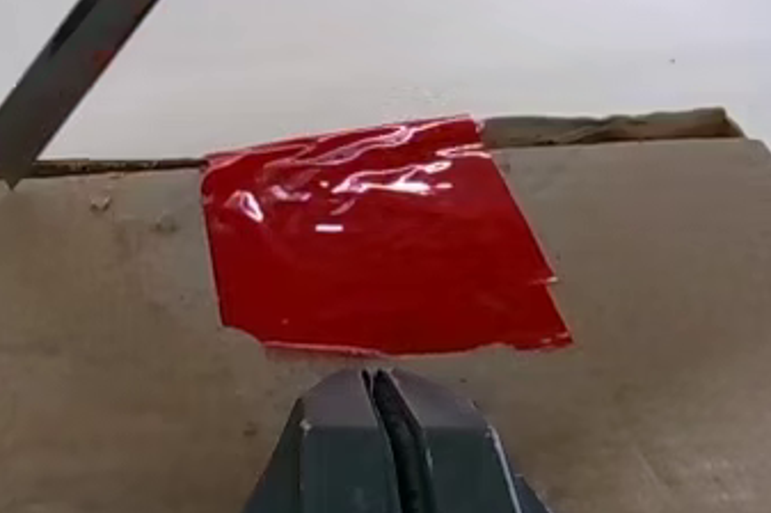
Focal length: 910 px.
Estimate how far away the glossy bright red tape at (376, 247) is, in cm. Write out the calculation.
Physical span ≈ 4.7 cm
Edges: (213, 267), (529, 229)
Span in pixels = √((529 − 213)² + (267 − 229)²) = 318 px
Distance = focal length × physical span ÷ span in pixels = 910 × 4.7 ÷ 318 = 13.4 cm
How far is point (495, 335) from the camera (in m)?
0.118
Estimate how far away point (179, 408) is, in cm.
11.0
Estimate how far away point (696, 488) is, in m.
0.102
